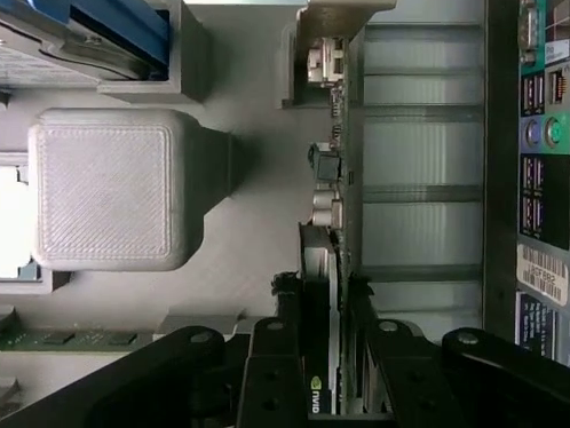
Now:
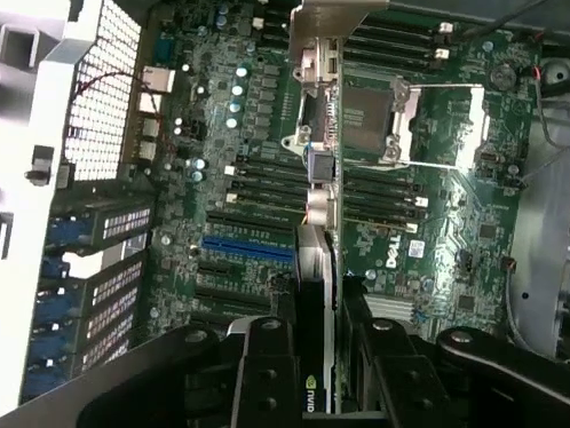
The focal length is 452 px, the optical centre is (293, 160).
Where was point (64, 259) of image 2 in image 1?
out of view
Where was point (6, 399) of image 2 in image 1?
out of view
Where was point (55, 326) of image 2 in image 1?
out of view
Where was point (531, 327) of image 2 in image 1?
out of view
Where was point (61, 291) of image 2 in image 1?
out of view
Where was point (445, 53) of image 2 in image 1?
out of view
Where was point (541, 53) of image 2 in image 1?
out of view
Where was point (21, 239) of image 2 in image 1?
out of view
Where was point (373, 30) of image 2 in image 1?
out of view
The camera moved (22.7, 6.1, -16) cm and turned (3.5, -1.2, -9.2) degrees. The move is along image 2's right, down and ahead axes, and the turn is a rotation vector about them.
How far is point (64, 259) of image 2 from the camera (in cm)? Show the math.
Match in image 1: out of view, so can't triangulate
Estimated depth ≈ 25.1 cm
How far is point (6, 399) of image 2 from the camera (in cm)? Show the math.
Match in image 1: out of view, so can't triangulate
Estimated depth ≈ 20.9 cm
